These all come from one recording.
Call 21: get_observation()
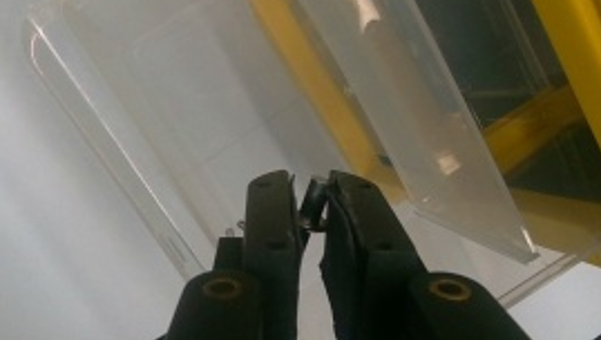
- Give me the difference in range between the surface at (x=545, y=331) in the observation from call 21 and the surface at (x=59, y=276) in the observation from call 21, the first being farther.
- 8.6 centimetres
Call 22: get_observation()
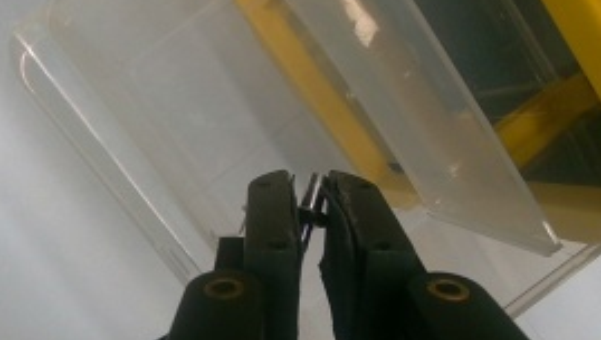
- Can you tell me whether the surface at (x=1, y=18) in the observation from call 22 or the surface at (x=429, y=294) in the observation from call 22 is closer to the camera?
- the surface at (x=429, y=294) in the observation from call 22
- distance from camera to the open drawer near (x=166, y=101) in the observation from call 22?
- 29.2 centimetres
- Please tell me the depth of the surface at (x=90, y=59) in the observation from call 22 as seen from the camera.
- 28.2 centimetres
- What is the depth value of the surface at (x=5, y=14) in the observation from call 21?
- 26.7 centimetres
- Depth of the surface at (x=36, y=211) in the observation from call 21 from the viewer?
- 28.1 centimetres
